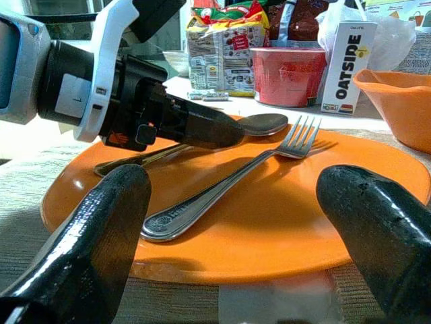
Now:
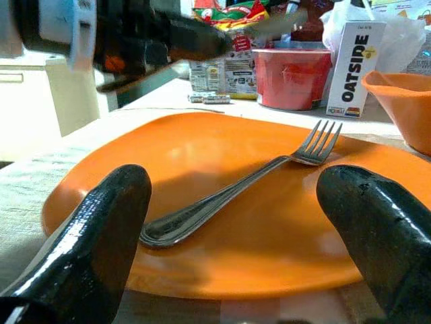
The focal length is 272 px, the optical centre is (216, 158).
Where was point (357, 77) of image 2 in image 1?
[350, 76]
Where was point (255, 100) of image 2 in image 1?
[253, 97]
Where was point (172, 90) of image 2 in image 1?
[172, 88]
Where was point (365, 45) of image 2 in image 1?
[358, 45]
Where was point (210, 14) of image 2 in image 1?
[209, 13]
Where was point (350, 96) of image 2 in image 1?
[344, 94]
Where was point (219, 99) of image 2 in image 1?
[218, 96]
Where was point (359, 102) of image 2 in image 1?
[352, 100]
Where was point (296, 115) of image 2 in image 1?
[293, 112]
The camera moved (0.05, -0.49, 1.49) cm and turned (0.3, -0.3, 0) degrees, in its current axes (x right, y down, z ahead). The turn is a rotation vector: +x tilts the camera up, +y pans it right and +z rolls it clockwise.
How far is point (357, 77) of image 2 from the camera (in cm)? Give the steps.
Same point in image 1: (350, 76)
Lens distortion: small
With the camera's turn undone = (350, 76) rotated by (-0.3, 0.3, 0) degrees = (352, 77)
Parallax in x = 352 - 357 = -5 px, too small to triangulate
Depth: about 34.0 cm
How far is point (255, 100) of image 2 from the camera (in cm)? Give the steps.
Same point in image 1: (253, 97)
Lens distortion: small
With the camera's turn undone = (253, 97) rotated by (-0.3, 0.3, 0) degrees = (254, 98)
Parallax in y = 98 - 100 = -2 px, too small to triangulate
Depth: about 47.6 cm
